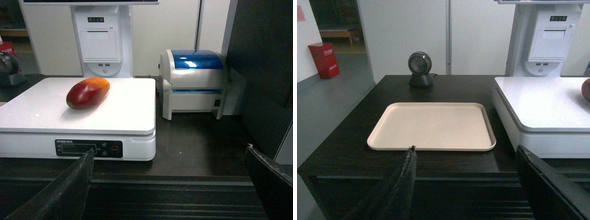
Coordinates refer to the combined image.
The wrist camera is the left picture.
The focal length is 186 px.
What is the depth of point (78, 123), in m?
0.36
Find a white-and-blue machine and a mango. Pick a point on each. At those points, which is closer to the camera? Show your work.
White-and-blue machine: pixel (194, 83), depth ≈ 48.1 cm
Mango: pixel (88, 93), depth ≈ 37.8 cm
Comparison: 37.8 < 48.1
Closer to the camera: mango
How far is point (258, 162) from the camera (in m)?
0.09
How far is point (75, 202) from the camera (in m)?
0.08
